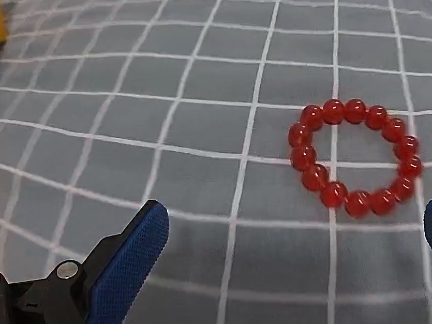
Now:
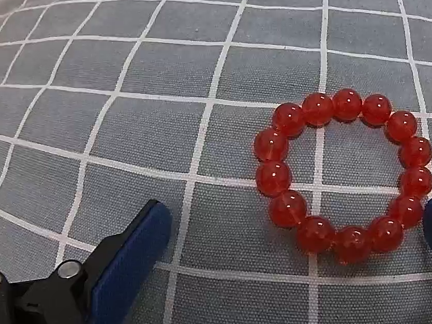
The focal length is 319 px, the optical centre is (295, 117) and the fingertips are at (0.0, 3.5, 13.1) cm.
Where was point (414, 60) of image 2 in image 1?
[405, 72]
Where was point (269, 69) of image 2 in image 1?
[295, 80]
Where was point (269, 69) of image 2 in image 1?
[296, 80]
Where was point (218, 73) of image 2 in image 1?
[258, 84]
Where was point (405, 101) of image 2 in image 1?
[398, 103]
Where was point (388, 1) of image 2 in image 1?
[386, 23]
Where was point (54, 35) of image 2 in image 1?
[113, 52]
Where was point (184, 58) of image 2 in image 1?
[230, 73]
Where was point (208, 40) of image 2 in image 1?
[247, 59]
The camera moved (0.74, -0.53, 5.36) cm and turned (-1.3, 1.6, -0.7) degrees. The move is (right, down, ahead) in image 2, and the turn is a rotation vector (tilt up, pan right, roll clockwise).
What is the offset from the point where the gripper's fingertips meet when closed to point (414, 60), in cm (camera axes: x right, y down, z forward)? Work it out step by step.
In image 1: (405, 72)
Lens distortion: small
Without the rotation = (405, 72) rotated by (1.3, -1.6, 0.7) degrees = (396, 66)
Disparity in x = 396 - 414 = -18 px
Pixels from centre = 396 - 295 = 101 px
Depth = (focal length * move right - pixels from centre * move ahead) / disparity = (319 * 0.74 - 101 * 5.36) / (-18) = (236.06 - 541.36) / (-18) = -305.3 / (-18) = 17.0 cm
Right of the camera ≈ 6.7 cm
Down from the camera ≈ -3.2 cm
From the fingertips = (right, down, depth) - fingertips = (6.7, -3.2, 17.0) - (0.0, 3.5, 13.1) = (6.7, -6.7, 3.9) cm
If I closed now, would that point be between the fingertips? no
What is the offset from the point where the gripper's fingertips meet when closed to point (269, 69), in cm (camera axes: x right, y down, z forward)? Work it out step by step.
In image 1: (295, 80)
Lens distortion: small
Without the rotation = (295, 80) rotated by (1.3, -1.6, 0.7) degrees = (287, 73)
Disparity in x = 287 - 269 = 18 px
Pixels from centre = 287 - 295 = -8 px
Depth = (focal length * move right - pixels from centre * move ahead) / disparity = (319 * 0.74 - (-8) * 5.36) / 18 = (236.06 - (-42.88)) / 18 = 278.94 / 18 = 15.5 cm
Right of the camera = (x - centre x) * depth / focal length = (269 - 295) * 15.5 / 319 = -1.3 cm
Down from the camera = (y - centre y) * depth / focal length = (69 - 117) * 15.5 / 319 = -2.3 cm
From the fingertips = (right, down, depth) - fingertips = (-1.3, -2.3, 15.5) - (0.0, 3.5, 13.1) = (-1.3, -5.8, 2.4) cm
If I closed now, would that point be between the fingertips? no
